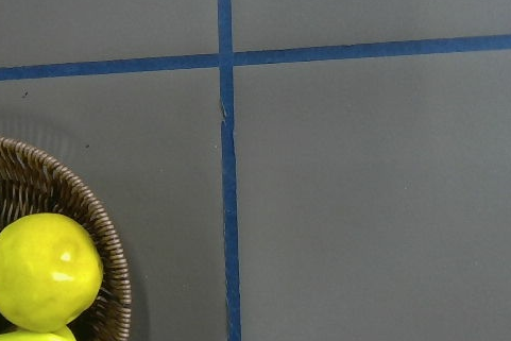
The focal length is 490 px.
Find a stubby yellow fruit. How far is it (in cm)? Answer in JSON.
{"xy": [45, 274], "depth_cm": 30.5}
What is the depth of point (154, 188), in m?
0.37
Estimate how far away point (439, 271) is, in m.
0.35
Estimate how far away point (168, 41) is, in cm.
37.2
